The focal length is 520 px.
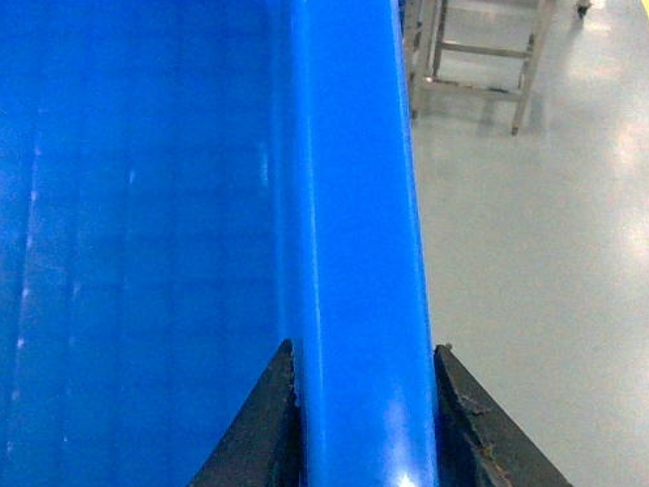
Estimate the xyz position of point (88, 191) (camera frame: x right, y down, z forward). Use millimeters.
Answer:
(-105, -23, 228)

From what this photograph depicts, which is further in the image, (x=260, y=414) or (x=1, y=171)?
(x=1, y=171)

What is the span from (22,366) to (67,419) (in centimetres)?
2.9

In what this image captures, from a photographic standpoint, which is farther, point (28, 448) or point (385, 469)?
point (28, 448)

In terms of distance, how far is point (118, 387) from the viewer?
20.8 cm

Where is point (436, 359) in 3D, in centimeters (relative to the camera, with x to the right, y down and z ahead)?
(1.7, 1.8, 8.2)

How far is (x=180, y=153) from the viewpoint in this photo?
0.770 ft

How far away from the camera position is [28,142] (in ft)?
0.762

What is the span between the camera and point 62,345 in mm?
211

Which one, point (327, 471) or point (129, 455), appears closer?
point (327, 471)

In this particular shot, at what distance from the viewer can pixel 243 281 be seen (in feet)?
0.731

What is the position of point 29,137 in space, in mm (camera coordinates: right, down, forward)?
(-134, -48, 233)

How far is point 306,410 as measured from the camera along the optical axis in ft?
0.237

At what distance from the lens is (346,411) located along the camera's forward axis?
71 mm

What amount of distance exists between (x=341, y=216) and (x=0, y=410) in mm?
197

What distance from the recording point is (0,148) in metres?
0.231

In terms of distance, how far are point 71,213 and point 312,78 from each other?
18.1 centimetres

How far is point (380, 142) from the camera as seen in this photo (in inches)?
3.08

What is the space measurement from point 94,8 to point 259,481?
0.832 ft

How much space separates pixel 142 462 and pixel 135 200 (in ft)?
0.354
